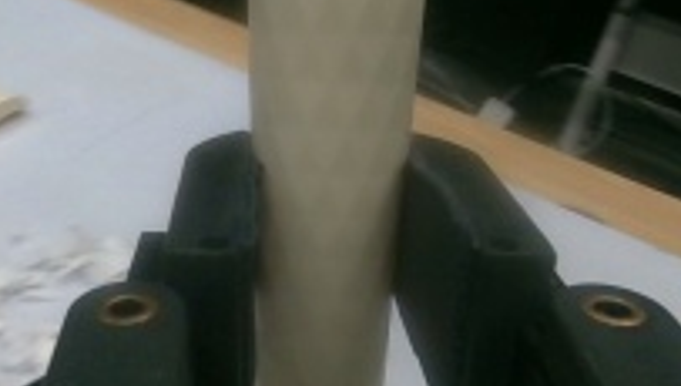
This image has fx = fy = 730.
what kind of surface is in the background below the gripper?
a pale tabletop with a wood-coloured edge

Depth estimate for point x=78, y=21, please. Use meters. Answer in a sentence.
The camera's distance to point x=78, y=21 comes out to 0.564 meters.

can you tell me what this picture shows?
a dark gripper's two jaws are closed around an upright beige object with a faint diamond pattern, above a pale table with some whitish scraps on it.

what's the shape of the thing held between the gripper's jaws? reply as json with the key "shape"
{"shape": "cylinder"}

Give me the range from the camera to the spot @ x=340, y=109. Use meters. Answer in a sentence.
The range from the camera to the spot @ x=340, y=109 is 0.090 meters.

